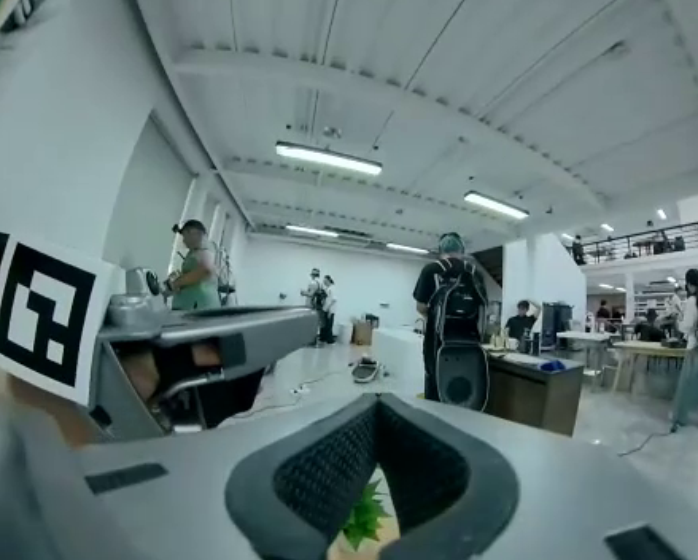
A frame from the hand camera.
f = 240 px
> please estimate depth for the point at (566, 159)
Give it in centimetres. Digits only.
198.8
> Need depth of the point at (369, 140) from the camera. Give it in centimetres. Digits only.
255.8
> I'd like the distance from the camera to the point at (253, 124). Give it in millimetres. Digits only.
2426
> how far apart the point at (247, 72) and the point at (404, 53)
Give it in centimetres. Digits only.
123.3
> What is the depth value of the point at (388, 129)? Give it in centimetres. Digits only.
231.1
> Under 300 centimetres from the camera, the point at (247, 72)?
yes
